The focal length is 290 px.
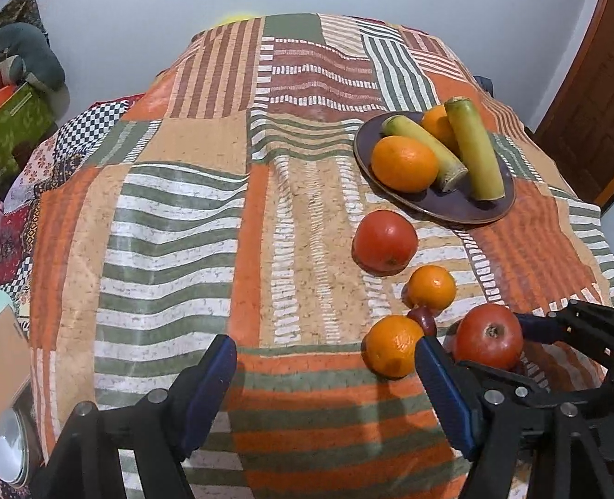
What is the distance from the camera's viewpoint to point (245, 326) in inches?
6.68

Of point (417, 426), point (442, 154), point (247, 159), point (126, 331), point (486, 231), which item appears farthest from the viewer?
point (247, 159)

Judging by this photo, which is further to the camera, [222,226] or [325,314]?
[222,226]

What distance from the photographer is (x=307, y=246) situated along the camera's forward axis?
0.218 m

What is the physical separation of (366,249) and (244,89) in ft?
1.021

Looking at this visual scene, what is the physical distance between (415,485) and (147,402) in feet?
0.424

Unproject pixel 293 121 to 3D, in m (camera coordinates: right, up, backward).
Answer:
(-0.019, 0.156, -0.324)

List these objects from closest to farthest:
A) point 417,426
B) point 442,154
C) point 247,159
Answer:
point 417,426, point 442,154, point 247,159

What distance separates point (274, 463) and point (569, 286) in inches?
11.69

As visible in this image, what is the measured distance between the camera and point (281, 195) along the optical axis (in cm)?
25.4

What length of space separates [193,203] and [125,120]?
0.205 meters

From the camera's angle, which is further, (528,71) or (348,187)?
(528,71)

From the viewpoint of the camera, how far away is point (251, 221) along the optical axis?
227 mm

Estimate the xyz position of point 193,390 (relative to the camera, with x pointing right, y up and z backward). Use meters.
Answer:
(-0.036, -0.042, -0.075)

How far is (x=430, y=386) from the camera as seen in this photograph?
8.6cm

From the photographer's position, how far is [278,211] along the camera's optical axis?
9.64 inches

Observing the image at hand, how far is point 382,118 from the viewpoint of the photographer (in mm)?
321

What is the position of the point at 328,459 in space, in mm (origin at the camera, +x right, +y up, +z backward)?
(9, -103, -112)

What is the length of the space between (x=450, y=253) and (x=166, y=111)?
381 millimetres

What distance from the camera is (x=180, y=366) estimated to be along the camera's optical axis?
0.153 meters

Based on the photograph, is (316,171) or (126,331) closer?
(126,331)

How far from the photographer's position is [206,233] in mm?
213

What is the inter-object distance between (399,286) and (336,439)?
4.56 inches
